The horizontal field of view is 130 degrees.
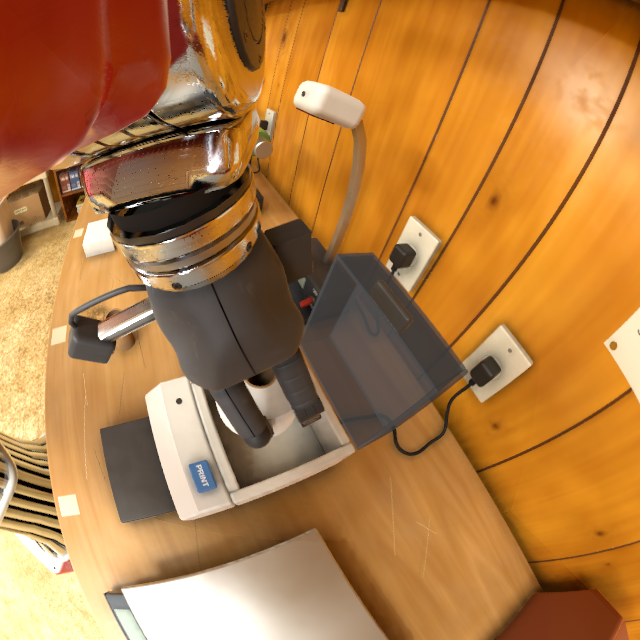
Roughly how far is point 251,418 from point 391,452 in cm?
28.6

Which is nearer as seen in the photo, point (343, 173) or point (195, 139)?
point (195, 139)

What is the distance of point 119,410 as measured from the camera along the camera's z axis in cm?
30.0

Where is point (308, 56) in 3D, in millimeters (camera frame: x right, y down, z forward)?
(-28, -652, 481)

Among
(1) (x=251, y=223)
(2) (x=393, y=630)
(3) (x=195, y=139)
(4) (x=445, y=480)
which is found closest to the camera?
(3) (x=195, y=139)

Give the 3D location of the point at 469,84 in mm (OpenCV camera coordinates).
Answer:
(192, -303, 236)

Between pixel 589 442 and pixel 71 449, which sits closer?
pixel 589 442

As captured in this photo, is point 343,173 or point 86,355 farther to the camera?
point 343,173

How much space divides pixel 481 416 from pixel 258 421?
0.357 metres

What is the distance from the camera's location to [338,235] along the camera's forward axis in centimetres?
44.7

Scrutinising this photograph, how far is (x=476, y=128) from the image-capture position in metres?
0.258

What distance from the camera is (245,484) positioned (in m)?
0.279

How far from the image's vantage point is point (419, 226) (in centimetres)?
37.9

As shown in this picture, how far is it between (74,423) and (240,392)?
33.3 cm

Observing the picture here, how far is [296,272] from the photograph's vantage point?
15.1 centimetres

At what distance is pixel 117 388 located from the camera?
0.317 meters

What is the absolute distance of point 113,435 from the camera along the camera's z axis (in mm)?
258

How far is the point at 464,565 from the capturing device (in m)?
0.255

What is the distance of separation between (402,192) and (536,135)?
0.231m

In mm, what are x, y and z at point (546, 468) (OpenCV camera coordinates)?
(311, 204, 260)

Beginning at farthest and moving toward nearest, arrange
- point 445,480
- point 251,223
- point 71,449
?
point 445,480
point 71,449
point 251,223

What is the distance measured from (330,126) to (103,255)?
55.3 cm

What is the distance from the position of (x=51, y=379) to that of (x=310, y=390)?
42.4 centimetres
